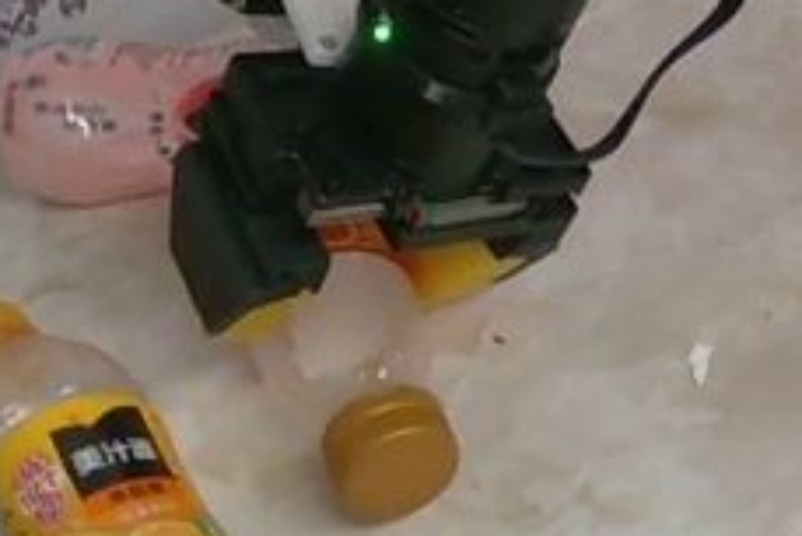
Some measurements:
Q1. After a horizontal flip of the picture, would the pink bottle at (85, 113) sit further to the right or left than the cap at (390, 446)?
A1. right

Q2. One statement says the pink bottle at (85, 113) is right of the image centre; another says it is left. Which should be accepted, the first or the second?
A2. the second

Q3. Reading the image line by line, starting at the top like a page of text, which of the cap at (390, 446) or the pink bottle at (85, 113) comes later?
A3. the cap

